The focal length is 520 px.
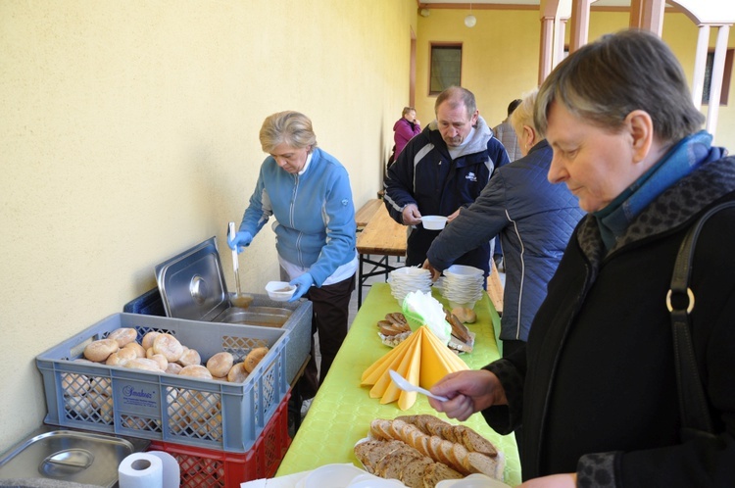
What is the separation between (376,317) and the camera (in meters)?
2.20

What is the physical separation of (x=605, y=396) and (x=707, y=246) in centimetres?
25

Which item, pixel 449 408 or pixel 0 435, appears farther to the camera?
pixel 0 435

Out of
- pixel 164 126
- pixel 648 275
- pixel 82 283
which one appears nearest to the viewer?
pixel 648 275

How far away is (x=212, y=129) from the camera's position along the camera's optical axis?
8.23ft

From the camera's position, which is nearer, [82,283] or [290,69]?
[82,283]

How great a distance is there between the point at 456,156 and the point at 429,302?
4.39 ft

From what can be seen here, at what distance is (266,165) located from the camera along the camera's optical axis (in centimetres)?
260

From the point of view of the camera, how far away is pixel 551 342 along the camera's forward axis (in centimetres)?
87

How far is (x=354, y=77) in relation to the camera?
5.91 metres

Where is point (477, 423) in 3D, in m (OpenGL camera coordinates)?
(0.30, -0.50, -1.45)

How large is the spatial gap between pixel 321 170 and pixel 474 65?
11.8m

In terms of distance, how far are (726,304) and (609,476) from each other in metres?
0.26

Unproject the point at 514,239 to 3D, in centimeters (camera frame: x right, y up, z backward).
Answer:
(54, 2, -192)

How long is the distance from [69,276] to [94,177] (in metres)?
0.33

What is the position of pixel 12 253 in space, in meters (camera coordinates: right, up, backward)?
(-0.96, -0.03, -1.41)

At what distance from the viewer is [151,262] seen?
6.77ft

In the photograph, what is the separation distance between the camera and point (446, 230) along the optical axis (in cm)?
216

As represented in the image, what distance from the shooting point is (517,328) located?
6.11 ft

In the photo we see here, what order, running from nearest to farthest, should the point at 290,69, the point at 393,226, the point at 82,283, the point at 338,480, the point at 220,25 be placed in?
the point at 338,480
the point at 82,283
the point at 220,25
the point at 290,69
the point at 393,226

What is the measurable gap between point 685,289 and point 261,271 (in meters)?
2.78

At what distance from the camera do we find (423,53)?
43.8 ft

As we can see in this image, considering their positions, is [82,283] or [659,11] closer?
[82,283]
